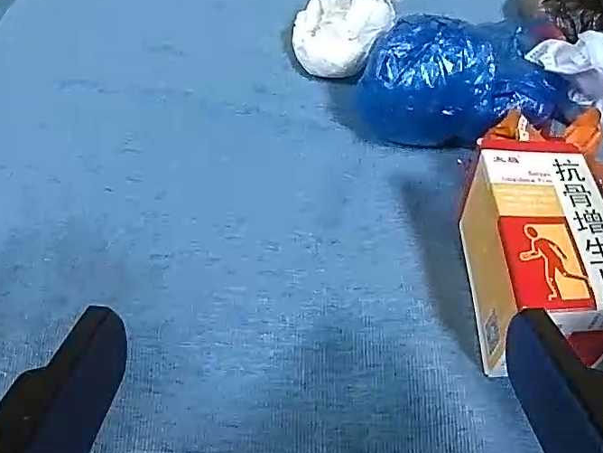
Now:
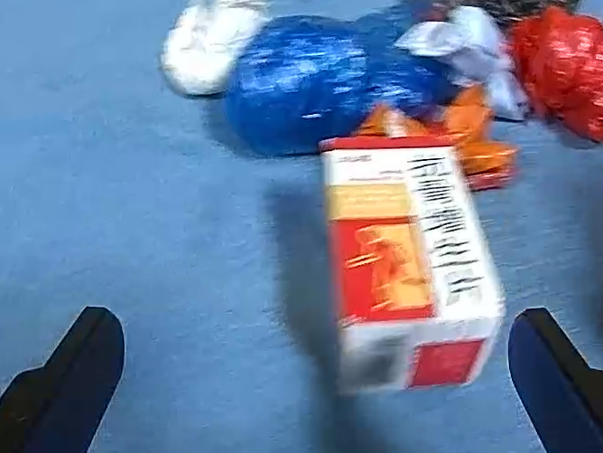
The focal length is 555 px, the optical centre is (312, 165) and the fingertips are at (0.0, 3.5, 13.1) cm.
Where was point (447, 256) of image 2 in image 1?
[595, 255]
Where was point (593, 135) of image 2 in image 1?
out of view
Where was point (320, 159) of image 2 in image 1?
[447, 154]
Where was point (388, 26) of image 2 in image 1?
[511, 37]
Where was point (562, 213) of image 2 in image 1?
out of view
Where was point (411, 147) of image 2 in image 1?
[551, 152]
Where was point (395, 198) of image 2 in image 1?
[546, 199]
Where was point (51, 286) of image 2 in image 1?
[166, 254]
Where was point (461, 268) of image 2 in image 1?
out of view
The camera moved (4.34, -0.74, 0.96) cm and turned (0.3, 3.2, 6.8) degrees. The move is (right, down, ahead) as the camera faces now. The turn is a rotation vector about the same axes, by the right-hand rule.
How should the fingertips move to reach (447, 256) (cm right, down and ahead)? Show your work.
Same point in image 1: (595, 255)
Lens distortion: too large to triangulate
Estimated depth ~ 16.4 cm
Right of the camera ~ 4.1 cm
Down from the camera ~ 2.8 cm
From the fingertips = (right, down, depth) - fingertips = (4.1, 2.8, 16.4) - (0.0, 3.5, 13.1) = (4.1, -0.7, 3.3) cm
Between the fingers? no
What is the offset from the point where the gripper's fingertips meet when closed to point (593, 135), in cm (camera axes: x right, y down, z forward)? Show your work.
Same point in image 1: out of view, so can't triangulate
Estimated depth ~ 25.3 cm
Right of the camera ~ 14.1 cm
Down from the camera ~ -1.5 cm
From the fingertips = (right, down, depth) - fingertips = (14.1, -1.5, 25.3) - (0.0, 3.5, 13.1) = (14.1, -5.0, 12.2) cm
Between the fingers? no
